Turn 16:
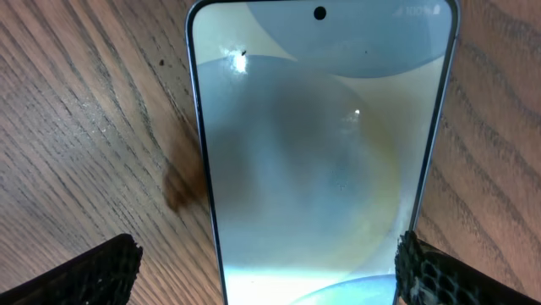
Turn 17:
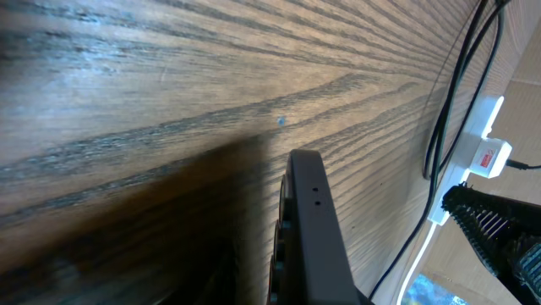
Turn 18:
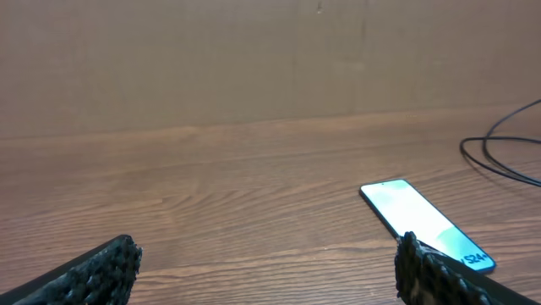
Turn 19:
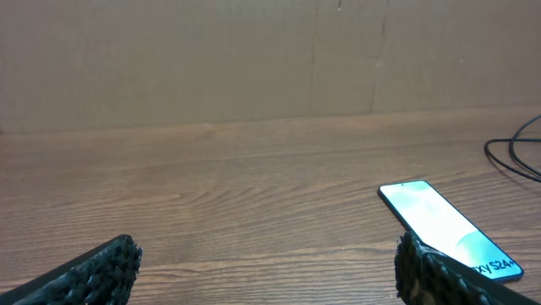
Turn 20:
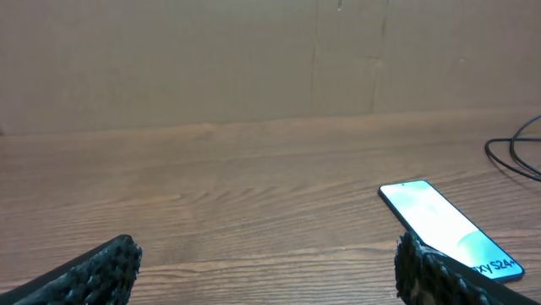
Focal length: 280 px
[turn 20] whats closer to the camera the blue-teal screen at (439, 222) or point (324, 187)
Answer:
the blue-teal screen at (439, 222)
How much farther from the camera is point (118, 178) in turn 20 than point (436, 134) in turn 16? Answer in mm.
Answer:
338 mm
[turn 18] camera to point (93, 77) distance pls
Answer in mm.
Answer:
532 mm
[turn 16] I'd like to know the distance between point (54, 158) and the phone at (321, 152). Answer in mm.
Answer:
99 mm
